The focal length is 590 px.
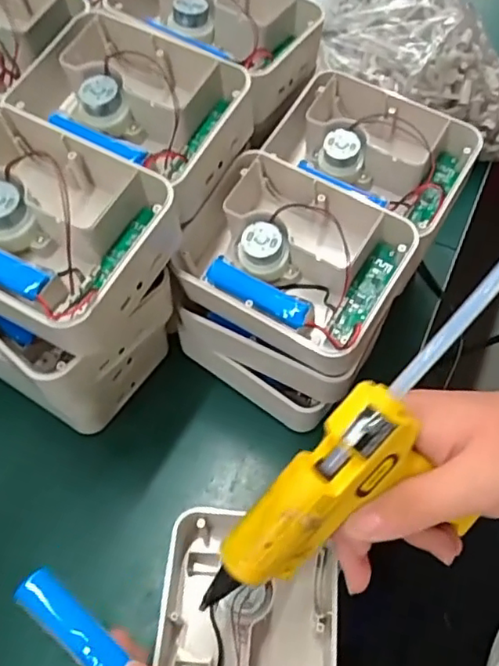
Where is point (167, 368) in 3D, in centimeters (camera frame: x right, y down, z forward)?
(-6.2, 2.8, 45.1)

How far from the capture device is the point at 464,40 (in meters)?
0.487

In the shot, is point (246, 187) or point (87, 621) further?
point (246, 187)

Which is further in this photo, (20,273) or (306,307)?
(306,307)

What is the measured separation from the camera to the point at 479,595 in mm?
536

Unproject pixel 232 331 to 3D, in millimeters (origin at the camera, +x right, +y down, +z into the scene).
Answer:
(-11, 0, 372)

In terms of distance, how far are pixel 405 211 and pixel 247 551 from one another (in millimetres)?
242

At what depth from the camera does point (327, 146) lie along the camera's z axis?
0.396m

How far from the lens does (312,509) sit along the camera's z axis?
27.0 cm

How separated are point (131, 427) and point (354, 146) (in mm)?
258

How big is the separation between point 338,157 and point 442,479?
0.749 ft

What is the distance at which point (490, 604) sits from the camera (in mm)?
532

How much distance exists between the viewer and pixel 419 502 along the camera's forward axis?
274 millimetres

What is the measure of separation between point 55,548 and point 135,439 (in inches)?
3.56

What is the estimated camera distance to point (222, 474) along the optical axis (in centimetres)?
40.9

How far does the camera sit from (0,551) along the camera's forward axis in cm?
38.9

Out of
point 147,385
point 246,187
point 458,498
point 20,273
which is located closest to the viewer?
point 458,498

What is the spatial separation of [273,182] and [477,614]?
435 mm

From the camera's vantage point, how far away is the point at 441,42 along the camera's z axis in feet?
1.562

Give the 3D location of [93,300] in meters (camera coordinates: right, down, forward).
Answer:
(-0.073, -0.015, 0.280)

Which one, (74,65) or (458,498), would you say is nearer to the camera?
(458,498)

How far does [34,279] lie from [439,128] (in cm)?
28.0

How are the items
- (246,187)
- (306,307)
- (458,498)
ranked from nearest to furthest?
(458,498) → (306,307) → (246,187)
